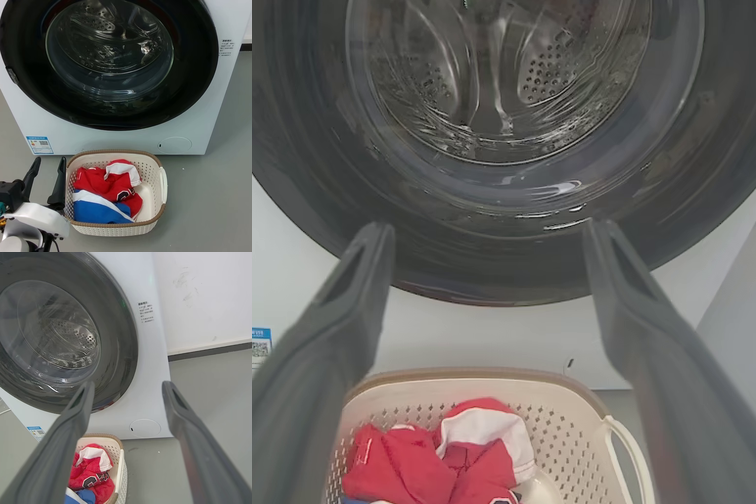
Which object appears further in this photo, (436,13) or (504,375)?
(504,375)

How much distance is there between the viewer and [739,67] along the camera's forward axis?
1.263 ft

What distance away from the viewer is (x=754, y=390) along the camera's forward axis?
0.800 m

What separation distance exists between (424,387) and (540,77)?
34.8cm

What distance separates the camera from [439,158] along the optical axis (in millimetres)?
479

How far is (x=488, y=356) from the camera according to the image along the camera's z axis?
2.049ft

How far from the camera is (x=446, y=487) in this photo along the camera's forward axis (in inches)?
19.48

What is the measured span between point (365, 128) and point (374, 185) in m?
0.052

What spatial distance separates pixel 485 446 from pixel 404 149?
33.2cm

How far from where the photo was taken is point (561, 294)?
501mm

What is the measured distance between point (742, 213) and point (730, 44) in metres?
0.214

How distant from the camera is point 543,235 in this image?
47.3cm

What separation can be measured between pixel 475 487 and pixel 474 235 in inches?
10.35

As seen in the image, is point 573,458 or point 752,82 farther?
point 573,458

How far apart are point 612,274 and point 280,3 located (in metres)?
0.357

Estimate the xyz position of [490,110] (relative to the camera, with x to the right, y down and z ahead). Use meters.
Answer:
(-0.014, -0.137, 0.456)

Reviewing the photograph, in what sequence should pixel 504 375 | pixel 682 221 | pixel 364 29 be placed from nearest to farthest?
pixel 364 29, pixel 682 221, pixel 504 375

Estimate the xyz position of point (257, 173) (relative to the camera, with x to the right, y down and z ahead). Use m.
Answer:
(-0.206, -0.065, 0.396)

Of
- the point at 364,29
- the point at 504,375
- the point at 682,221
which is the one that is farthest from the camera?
the point at 504,375

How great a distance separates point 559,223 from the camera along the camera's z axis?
0.475 metres

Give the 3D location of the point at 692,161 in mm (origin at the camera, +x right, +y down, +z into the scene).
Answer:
(174, -84, 437)

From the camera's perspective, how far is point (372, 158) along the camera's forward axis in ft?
1.411

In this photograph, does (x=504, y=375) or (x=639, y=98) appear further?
(x=504, y=375)
